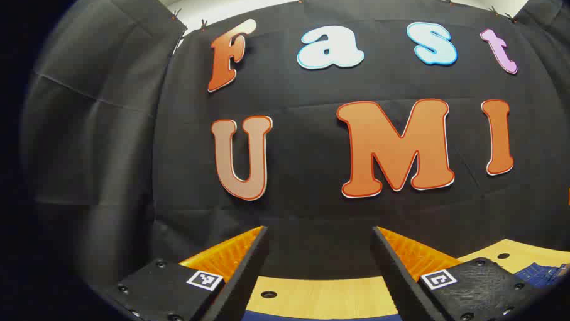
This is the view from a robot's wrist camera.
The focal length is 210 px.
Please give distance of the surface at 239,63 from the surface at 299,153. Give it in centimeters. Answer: It comes to 50.7 cm.
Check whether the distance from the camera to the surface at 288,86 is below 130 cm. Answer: Yes
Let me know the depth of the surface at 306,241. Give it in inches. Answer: The depth is 28.4 in.
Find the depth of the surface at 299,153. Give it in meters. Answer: 0.695 m.
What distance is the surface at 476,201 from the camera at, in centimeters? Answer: It's roughly 43.5 cm from the lens.
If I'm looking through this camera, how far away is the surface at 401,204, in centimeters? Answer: 57.7 cm from the camera.
